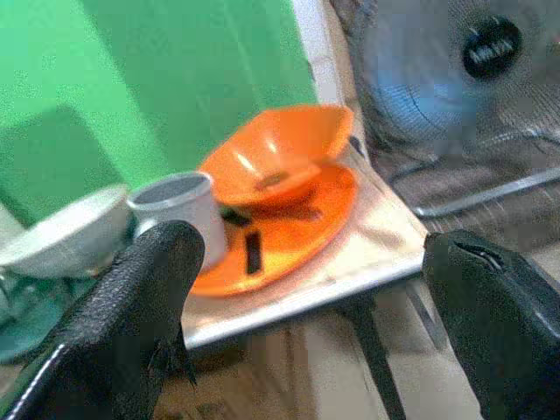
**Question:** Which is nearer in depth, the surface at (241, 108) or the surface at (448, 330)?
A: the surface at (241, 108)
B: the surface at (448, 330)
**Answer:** B

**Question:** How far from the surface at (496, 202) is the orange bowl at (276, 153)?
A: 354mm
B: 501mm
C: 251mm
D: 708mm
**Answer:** B

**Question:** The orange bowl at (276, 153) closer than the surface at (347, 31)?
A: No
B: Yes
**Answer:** B

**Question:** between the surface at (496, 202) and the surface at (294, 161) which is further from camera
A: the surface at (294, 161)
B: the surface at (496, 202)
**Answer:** B

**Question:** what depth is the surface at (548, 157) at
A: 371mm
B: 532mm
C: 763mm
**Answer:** C

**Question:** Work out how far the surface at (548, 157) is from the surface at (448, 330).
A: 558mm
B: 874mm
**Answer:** B

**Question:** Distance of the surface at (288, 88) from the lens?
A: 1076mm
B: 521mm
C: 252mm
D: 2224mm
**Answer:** B

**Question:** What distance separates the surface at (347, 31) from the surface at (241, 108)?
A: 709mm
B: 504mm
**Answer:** B

